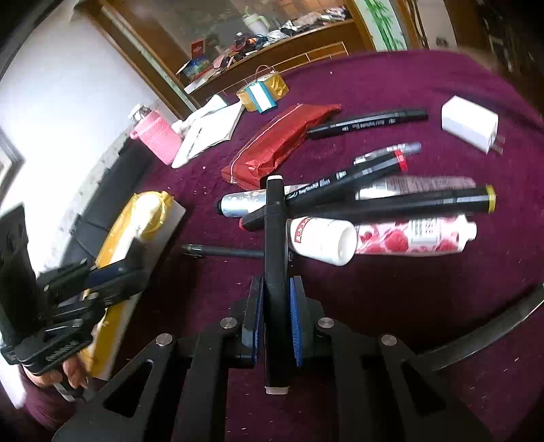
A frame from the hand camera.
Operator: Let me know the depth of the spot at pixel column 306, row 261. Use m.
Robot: Close to 0.153 m.
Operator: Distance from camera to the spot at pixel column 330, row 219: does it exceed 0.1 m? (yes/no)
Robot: yes
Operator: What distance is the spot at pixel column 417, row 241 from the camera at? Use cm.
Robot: Close to 10.5 cm.
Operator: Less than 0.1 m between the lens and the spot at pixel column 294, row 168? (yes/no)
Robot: no
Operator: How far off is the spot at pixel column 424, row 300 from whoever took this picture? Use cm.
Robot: Its depth is about 9.6 cm.
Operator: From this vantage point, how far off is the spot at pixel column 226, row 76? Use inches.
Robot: 39.4 in.
